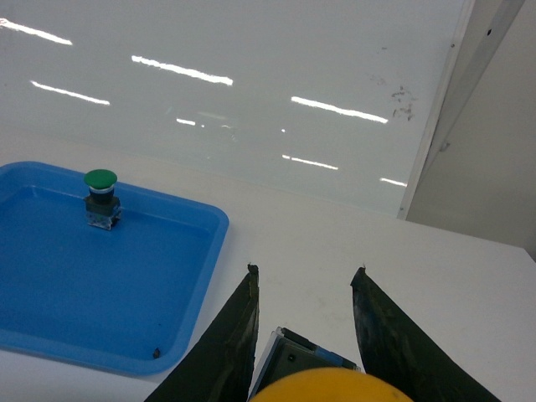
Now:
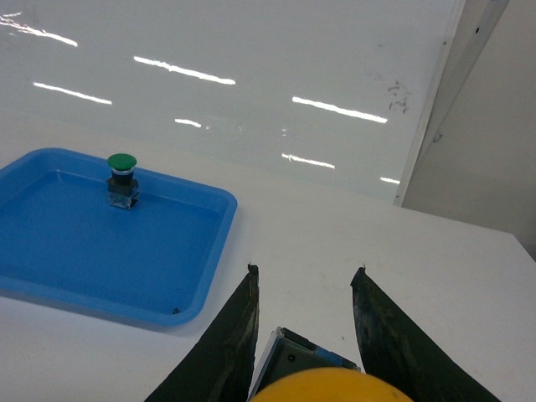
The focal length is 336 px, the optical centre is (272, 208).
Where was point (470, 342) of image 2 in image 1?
[484, 377]
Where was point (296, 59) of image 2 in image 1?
[294, 63]
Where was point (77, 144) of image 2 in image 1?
[57, 155]
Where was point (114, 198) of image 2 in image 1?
[93, 218]
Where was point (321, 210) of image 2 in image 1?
[320, 226]
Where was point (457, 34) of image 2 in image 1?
[466, 36]
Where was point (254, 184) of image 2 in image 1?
[248, 197]
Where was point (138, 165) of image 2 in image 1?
[121, 180]
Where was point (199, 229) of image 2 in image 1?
[187, 251]
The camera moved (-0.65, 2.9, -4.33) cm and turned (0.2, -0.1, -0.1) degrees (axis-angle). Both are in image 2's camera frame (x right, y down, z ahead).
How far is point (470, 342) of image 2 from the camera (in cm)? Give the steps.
Match in image 1: (484, 377)
Lens distortion: small
With the camera's turn undone = (484, 377) rotated by (-0.2, 0.1, 0.1) degrees = (485, 379)
Disparity in y = 379 - 342 = 37 px
Pixels from centre = 379 - 208 = 171 px
Depth = (focal length * move down - pixels from centre * move ahead) / disparity = (336 * 2.9 - 171 * (-4.33)) / 37 = (974.4 - (-740.43)) / 37 = 1714.83 / 37 = 46.3 cm
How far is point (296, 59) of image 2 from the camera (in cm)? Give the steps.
Match in image 1: (294, 63)
Lens distortion: small
With the camera's turn undone = (294, 63) rotated by (-0.2, 0.1, 0.1) degrees = (295, 64)
Disparity in y = 64 - 59 = 5 px, too small to triangulate
Depth: about 64.8 cm
